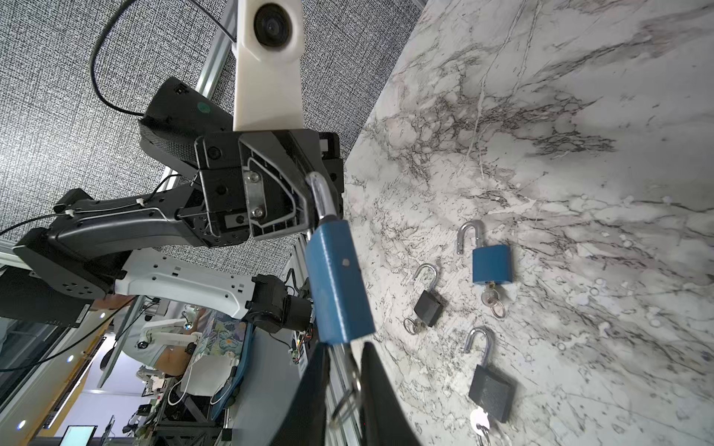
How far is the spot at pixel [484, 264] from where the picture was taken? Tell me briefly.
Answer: 25.6 cm.
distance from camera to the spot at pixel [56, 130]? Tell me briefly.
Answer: Somewhere near 55.6 cm.
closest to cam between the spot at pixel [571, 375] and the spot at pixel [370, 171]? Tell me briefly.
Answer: I'd say the spot at pixel [571, 375].
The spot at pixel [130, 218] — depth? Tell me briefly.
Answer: It's roughly 29.9 cm from the lens.
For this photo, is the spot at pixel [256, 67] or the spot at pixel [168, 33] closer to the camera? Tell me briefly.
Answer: Going with the spot at pixel [256, 67].
